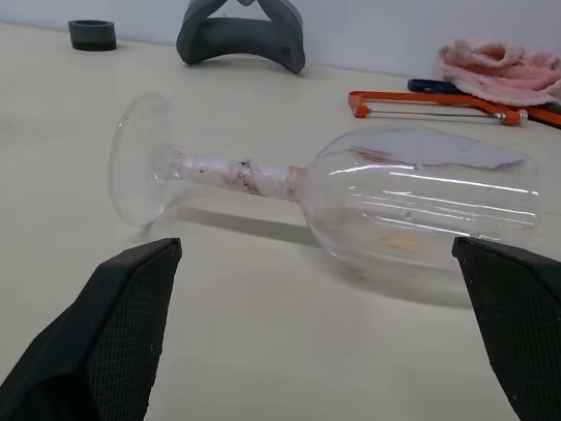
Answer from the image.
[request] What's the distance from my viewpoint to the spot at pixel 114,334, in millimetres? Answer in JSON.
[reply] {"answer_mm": 64}
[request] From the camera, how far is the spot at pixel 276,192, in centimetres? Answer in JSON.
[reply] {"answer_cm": 20.2}
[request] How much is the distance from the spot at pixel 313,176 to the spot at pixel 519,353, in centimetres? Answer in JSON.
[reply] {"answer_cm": 12.7}
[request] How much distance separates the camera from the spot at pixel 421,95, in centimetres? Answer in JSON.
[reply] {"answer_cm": 48.6}
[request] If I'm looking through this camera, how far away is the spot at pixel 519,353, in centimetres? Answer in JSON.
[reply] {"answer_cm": 7.6}
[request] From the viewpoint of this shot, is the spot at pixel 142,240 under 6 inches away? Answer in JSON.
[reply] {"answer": false}
